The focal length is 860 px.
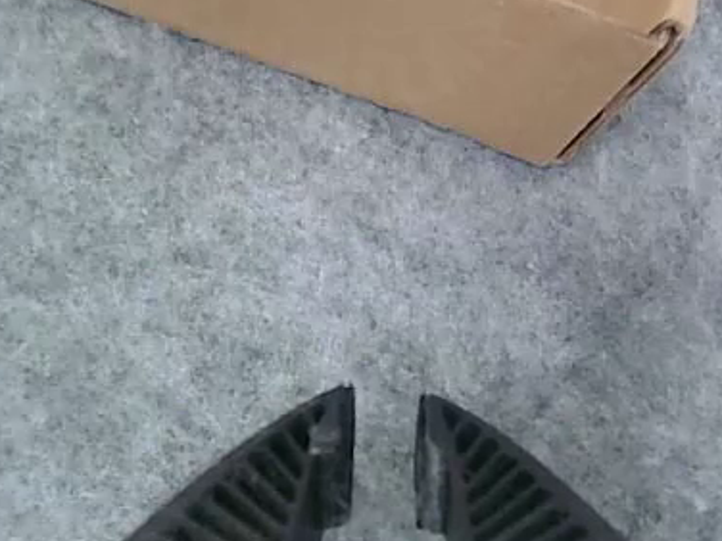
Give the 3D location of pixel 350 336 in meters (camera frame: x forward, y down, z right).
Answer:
(0.170, 0.013, -0.002)

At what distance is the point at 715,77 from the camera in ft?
0.661

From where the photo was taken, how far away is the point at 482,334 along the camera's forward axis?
0.571ft

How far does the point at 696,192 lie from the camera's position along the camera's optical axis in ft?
0.628

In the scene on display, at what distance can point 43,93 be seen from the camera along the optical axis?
0.176 metres

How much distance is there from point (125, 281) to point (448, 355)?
2.48 inches

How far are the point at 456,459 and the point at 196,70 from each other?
10.2 centimetres

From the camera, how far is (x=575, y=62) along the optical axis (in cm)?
15.0

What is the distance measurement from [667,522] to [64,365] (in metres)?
0.119

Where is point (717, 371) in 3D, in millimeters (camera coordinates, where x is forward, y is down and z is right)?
(179, 22, 76)

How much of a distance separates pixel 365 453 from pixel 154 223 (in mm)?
60

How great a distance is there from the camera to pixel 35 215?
0.168m

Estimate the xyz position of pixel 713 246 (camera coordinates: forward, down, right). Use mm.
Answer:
(188, -5, 79)

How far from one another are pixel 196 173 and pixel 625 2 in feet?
0.291

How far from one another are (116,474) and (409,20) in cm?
9.5

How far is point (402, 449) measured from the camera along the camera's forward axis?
16.5 centimetres

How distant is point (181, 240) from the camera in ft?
0.561

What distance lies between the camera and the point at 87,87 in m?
0.177
